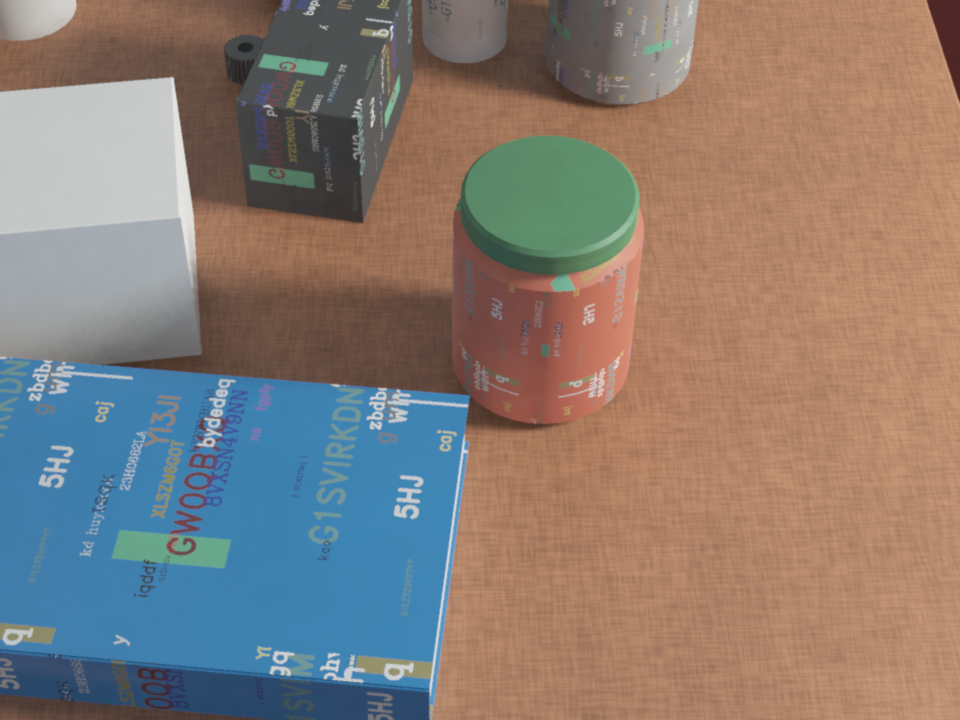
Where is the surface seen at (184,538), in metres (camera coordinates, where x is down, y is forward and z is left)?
(0.078, 0.781, 0.130)

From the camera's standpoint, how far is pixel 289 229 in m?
0.963

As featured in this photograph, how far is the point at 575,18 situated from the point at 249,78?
0.191 meters

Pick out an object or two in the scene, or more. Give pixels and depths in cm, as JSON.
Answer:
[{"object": "box", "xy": [324, 105], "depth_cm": 91.7}]

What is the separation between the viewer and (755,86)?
41.30 inches

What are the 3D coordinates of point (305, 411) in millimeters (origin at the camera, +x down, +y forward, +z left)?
(24, 830, 81)

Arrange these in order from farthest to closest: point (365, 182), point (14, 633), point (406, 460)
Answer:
point (365, 182), point (406, 460), point (14, 633)

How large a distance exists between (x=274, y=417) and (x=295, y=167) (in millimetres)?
174

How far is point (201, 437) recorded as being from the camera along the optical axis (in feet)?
2.687

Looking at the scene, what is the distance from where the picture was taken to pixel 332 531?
30.87 inches

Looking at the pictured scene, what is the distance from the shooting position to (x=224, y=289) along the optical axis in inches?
36.68

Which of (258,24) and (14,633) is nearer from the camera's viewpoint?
(14,633)

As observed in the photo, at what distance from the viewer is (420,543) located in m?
0.780

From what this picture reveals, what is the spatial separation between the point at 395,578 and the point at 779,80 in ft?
1.447

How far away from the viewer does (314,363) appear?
0.898 m

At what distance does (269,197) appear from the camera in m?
0.965

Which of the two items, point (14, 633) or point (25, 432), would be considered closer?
point (14, 633)

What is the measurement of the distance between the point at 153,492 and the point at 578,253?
8.58 inches
